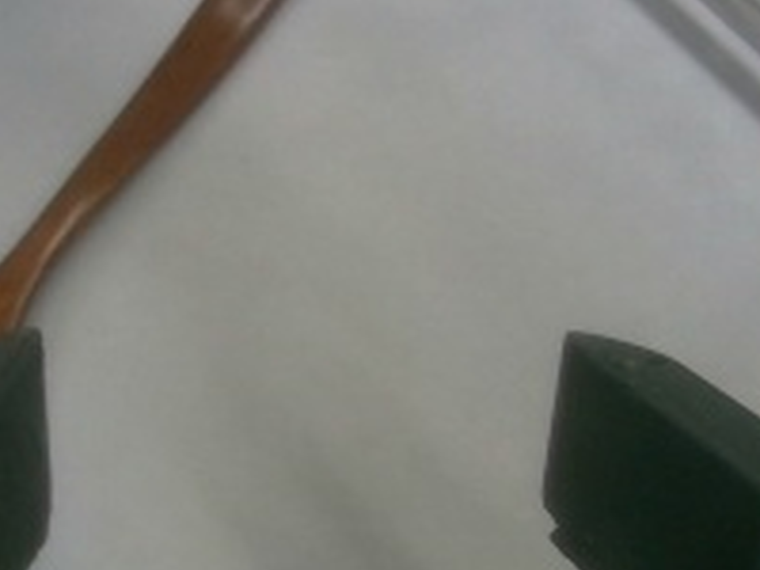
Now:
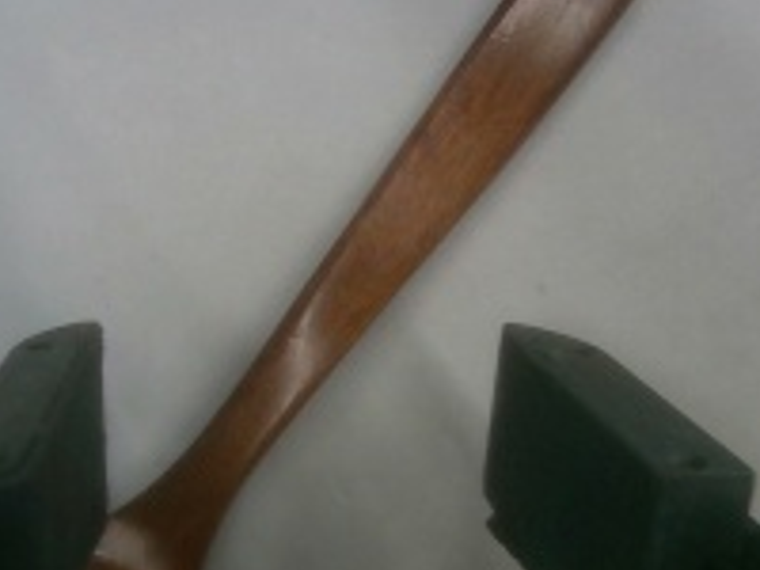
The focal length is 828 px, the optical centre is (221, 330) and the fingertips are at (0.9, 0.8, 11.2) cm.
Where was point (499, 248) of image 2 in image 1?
[215, 138]
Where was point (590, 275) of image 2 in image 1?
[278, 148]
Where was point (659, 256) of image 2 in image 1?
[320, 136]
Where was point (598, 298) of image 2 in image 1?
[283, 163]
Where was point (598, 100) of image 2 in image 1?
[278, 46]
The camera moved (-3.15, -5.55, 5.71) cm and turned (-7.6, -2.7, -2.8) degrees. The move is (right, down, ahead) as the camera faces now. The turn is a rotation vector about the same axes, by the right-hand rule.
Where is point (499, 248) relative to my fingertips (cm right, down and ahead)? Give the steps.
Same point in image 1: (215, 138)
Lens distortion: small
Without the rotation = (215, 138) rotated by (7.6, 2.7, 2.8) degrees = (267, 19)
Shift in x = 267 - 499 = -232 px
Pixels from centre = 267 - 221 = 46 px
Depth = (focal length * move right - pixels from centre * move ahead) / shift = (828 * (-3.15) - 46 * 5.71) / (-232) = (-2608.2 - 262.66) / (-232) = -2870.86 / (-232) = 12.4 cm
Right of the camera = (x - centre x) * depth / focal length = (499 - 221) * 12.4 / 828 = 4.2 cm
Down from the camera = (y - centre y) * depth / focal length = (248 - 330) * 12.4 / 828 = -1.2 cm
Offset = (right, down, depth) - fingertips = (4.2, -1.2, 12.4) - (0.9, 0.8, 11.2) = (3.3, -2.0, 1.2) cm
If I closed now, would that point be between the fingertips? no
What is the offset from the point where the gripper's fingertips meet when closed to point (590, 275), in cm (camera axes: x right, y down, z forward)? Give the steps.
Same point in image 1: (278, 148)
Lens distortion: small
Without the rotation = (278, 148) rotated by (7.6, 2.7, 2.8) degrees = (332, 32)
Shift in x = 332 - 590 = -258 px
Pixels from centre = 332 - 221 = 111 px
Depth = (focal length * move right - pixels from centre * move ahead) / shift = (828 * (-3.15) - 111 * 5.71) / (-258) = (-2608.2 - 633.81) / (-258) = -3242.01 / (-258) = 12.6 cm
Right of the camera = (x - centre x) * depth / focal length = (590 - 221) * 12.6 / 828 = 5.6 cm
Down from the camera = (y - centre y) * depth / focal length = (275 - 330) * 12.6 / 828 = -0.8 cm
Offset = (right, down, depth) - fingertips = (5.6, -0.8, 12.6) - (0.9, 0.8, 11.2) = (4.7, -1.6, 1.4) cm
If I closed now, would that point be between the fingertips? no
